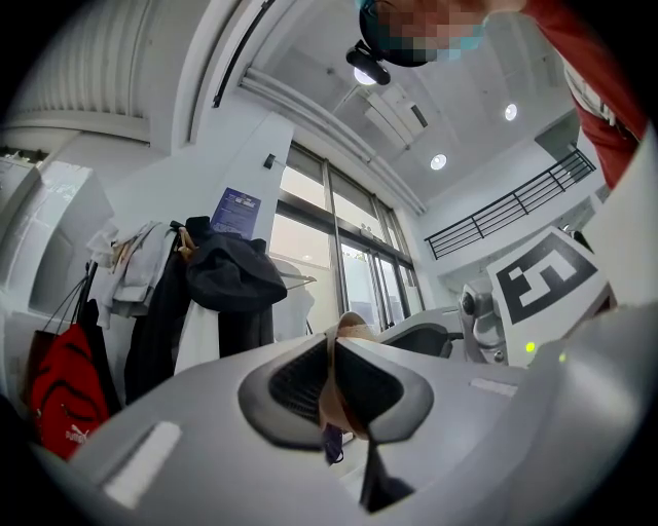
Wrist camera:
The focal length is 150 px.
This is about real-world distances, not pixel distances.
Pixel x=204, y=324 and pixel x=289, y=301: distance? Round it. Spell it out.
forty-three centimetres
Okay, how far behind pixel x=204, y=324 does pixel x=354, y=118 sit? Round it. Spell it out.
two hundred forty-six centimetres
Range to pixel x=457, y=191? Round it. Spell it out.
four hundred twenty-two centimetres
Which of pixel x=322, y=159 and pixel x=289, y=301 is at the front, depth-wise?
pixel x=289, y=301
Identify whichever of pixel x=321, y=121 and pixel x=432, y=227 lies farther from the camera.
pixel x=432, y=227
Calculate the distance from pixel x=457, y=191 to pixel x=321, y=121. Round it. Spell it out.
five hundred three centimetres
